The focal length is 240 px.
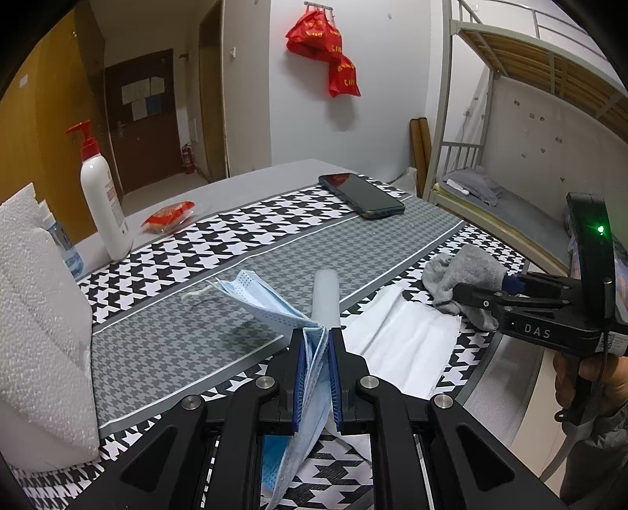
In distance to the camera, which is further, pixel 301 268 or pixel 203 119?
pixel 203 119

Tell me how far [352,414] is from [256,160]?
1.601 meters

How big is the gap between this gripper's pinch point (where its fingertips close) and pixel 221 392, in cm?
8.2

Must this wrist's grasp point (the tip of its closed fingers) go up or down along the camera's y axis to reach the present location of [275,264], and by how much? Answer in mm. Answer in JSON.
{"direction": "up", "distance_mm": 44}

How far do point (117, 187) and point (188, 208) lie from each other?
3.367 metres

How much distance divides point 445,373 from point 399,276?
0.365ft

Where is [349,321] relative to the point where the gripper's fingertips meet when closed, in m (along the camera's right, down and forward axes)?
(0.028, 0.005, 0.064)

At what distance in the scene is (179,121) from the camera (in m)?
2.585

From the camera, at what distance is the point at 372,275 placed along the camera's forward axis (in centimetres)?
23.7

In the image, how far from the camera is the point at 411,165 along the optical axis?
2067mm

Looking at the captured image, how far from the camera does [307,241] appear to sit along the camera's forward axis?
0.920 ft

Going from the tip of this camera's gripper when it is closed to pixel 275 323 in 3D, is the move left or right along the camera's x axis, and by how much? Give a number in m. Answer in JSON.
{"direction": "left", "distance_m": 0.022}

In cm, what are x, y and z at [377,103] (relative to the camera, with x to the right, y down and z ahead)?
(45.7, -124.6, 141.4)

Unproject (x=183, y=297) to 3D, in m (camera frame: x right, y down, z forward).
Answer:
(-0.129, 0.023, 0.210)

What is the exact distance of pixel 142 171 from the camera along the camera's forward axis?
104.08 inches

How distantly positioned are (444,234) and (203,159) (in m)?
3.010

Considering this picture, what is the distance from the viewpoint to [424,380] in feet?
0.487

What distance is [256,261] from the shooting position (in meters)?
0.250

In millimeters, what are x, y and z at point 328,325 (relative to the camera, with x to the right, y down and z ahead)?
(10, 39, 178)

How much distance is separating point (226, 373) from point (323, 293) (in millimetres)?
102

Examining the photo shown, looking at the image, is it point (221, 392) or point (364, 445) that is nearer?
point (364, 445)

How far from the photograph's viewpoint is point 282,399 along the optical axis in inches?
2.78

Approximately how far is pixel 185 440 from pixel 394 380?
0.140 m

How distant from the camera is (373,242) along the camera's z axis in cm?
28.1

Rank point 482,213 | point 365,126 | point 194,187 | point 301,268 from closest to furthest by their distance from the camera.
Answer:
point 301,268, point 482,213, point 365,126, point 194,187

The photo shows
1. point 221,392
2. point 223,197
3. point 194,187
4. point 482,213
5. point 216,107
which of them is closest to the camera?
point 221,392

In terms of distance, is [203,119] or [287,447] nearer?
[287,447]
